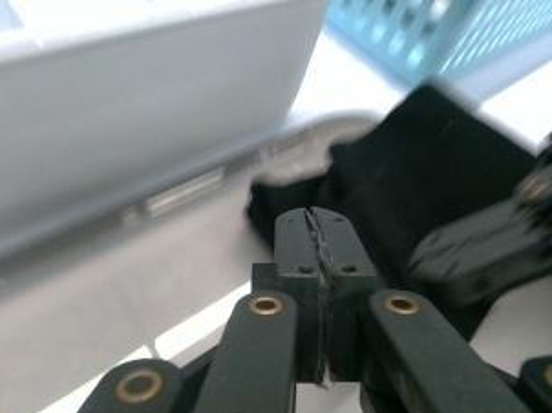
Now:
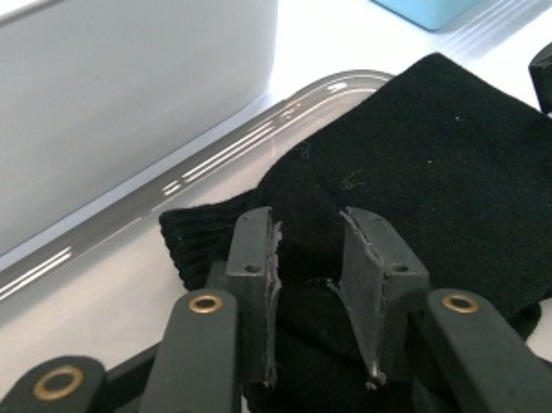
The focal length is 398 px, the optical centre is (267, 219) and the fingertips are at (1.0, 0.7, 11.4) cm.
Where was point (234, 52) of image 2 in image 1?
[278, 81]
